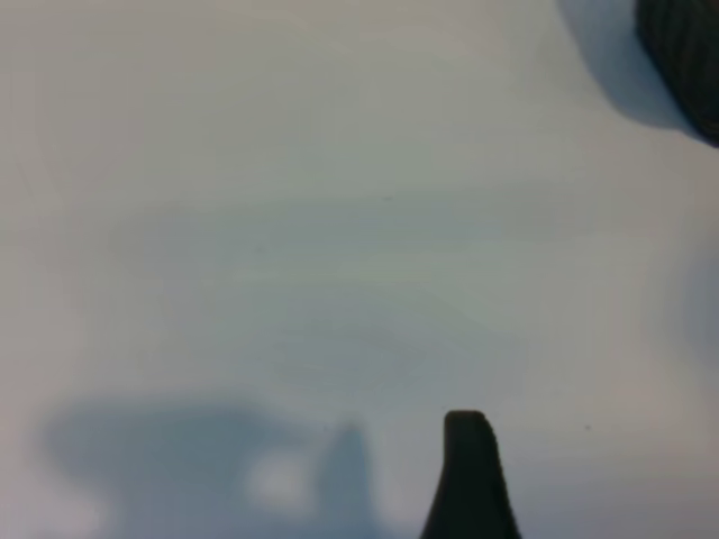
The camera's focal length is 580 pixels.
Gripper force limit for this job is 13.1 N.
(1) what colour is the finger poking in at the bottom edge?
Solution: It's black.
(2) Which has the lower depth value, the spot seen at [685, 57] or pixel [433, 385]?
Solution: pixel [433, 385]
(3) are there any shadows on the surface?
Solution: Yes, there are several soft shadows on it.
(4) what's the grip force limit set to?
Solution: 13.1 N
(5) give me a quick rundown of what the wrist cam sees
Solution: Mostly a bare, pale, smooth surface, a bit blurry, with soft shadows at the lower left and along the right. A dark gripper finger comes in at the bottom, right of centre, and part of a dark, textured object is cut off at the top right corner.
